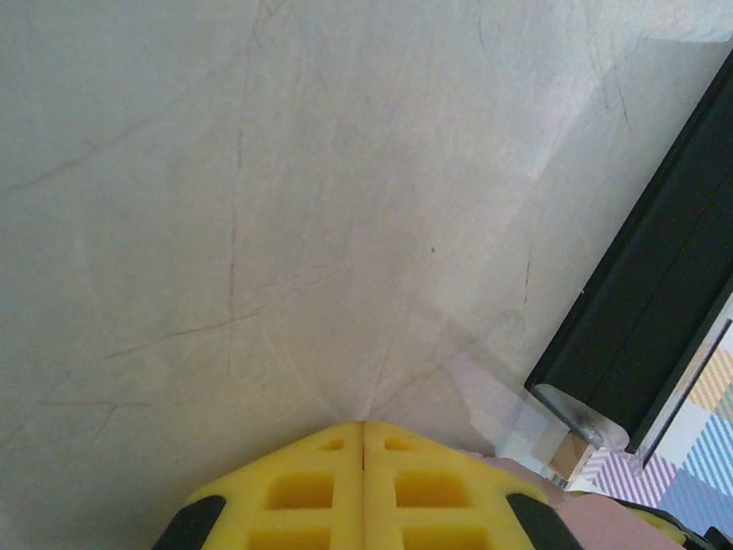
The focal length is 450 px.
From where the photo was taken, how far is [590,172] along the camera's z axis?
13.7cm

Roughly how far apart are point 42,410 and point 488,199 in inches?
3.47

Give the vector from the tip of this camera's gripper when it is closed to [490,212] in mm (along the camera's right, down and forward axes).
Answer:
(29, -50, 11)

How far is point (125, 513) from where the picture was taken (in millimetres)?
66

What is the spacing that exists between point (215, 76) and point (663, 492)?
785mm

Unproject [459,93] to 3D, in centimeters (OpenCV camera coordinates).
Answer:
(1.8, -3.2, 7.9)

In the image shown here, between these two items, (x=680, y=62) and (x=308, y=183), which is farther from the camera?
(x=680, y=62)

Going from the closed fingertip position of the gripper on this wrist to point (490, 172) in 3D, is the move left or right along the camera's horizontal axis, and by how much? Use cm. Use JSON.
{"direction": "right", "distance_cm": 2.7}

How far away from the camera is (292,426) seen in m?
0.085

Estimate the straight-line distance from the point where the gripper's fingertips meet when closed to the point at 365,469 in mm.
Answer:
23

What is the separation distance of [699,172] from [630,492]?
62.4 centimetres

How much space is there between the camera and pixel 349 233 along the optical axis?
0.242 ft

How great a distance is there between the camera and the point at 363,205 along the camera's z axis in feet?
0.241

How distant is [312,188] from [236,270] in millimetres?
16

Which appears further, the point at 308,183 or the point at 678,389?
the point at 678,389

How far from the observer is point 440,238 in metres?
0.094

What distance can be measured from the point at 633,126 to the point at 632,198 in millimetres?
43

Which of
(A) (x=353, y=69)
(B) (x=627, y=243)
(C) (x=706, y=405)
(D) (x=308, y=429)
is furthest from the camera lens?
(C) (x=706, y=405)

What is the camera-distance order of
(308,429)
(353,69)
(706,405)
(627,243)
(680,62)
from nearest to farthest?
(353,69)
(308,429)
(680,62)
(627,243)
(706,405)

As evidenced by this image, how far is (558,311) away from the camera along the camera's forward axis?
171mm

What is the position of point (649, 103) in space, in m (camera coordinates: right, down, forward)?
(0.096, -0.057, 0.148)

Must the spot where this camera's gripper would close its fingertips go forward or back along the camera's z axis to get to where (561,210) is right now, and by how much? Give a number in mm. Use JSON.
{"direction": "forward", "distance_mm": 40}

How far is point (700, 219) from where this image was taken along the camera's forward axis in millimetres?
173

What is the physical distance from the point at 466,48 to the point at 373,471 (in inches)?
2.76

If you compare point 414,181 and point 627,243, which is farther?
point 627,243

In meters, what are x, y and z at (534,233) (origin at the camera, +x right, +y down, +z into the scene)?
(0.049, -0.012, 0.125)

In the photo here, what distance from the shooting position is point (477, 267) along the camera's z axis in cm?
11.0
